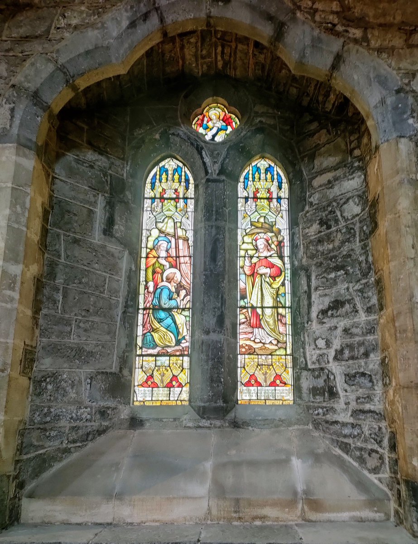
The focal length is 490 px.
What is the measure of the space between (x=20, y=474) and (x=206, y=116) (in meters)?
3.65

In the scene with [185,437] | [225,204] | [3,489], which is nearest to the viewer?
[3,489]

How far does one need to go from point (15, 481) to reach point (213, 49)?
4.00 m

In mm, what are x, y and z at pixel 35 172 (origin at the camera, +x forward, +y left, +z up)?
(3756, 1331, 764)

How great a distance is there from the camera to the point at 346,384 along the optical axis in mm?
3838

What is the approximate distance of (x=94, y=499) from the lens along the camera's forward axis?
11.1 ft

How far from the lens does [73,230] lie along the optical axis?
4.21m

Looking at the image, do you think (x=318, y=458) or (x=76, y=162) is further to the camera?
(x=76, y=162)

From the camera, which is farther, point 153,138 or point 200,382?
point 153,138

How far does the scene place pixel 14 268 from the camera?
3.46 m

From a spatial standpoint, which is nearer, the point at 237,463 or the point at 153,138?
the point at 237,463

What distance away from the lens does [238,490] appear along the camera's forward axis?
3422mm

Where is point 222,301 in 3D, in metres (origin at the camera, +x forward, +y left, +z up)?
(4.36, -0.12, -0.26)

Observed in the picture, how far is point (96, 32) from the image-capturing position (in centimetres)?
391

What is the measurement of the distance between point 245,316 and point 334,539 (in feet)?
6.47

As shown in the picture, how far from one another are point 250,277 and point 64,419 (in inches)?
79.0

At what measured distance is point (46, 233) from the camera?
4016 millimetres

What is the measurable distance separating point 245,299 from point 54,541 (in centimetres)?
242

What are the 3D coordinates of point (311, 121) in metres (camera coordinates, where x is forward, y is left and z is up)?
(4.80, -1.01, 1.47)

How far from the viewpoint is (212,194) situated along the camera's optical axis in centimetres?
468

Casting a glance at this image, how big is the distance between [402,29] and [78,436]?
4.10 meters

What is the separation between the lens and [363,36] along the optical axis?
3.92 metres

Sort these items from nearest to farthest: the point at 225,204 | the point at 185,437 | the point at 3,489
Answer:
the point at 3,489 < the point at 185,437 < the point at 225,204
